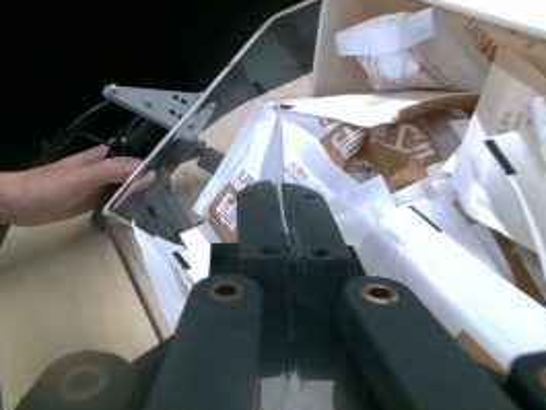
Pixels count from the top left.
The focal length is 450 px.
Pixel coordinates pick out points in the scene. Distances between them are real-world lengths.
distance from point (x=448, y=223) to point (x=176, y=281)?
Roughly 9 centimetres.

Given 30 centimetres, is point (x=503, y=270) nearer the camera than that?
Yes.

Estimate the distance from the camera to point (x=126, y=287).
Roughly 39 centimetres.

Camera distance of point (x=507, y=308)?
Roughly 10 centimetres.

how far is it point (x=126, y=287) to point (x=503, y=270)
Roughly 33 centimetres.

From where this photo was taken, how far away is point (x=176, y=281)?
Roughly 15 centimetres.

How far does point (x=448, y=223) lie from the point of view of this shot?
Roughly 12 centimetres.

